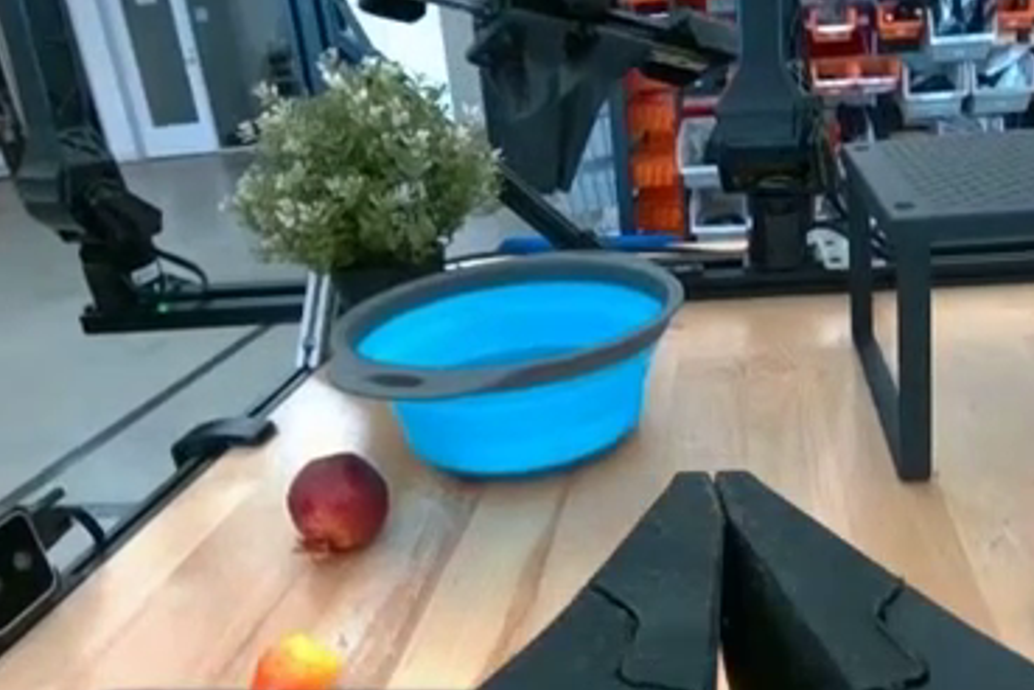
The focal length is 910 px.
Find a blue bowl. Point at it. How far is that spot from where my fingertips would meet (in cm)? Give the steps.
Where the fingertips would meet: pixel (708, 506), depth ≈ 10.9 cm
Blue bowl: pixel (533, 413), depth ≈ 45.4 cm
Ahead = object depth - fingertip depth = 45.4 - 10.9 = 34.5 cm
Right of the fingertips ≈ -5.4 cm
Down from the fingertips ≈ 1.3 cm
Distance = sqrt(ahead^2 + right^2 + down^2) = sqrt(34.5^2 + (-5.4)^2 + 1.3^2) = 34.9 cm
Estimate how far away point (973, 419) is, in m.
0.511
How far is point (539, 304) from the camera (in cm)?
62.7
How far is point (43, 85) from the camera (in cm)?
72.5
